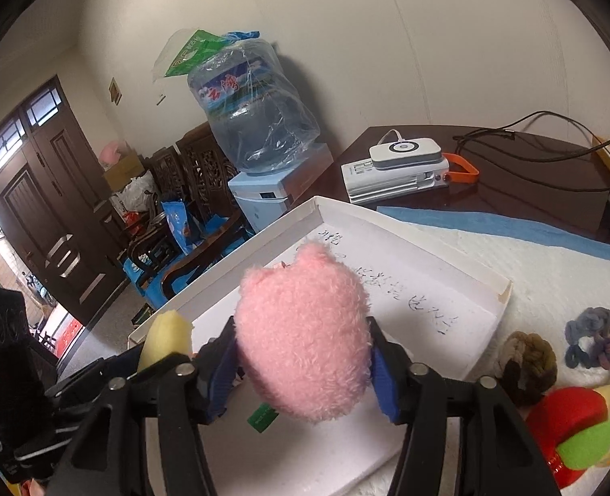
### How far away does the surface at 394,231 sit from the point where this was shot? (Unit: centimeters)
22.8 cm

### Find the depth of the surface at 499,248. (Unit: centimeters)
19.7 cm

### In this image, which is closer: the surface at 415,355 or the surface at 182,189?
The surface at 415,355

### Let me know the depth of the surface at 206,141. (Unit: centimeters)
102.0 cm

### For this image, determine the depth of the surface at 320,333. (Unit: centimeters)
8.5 cm

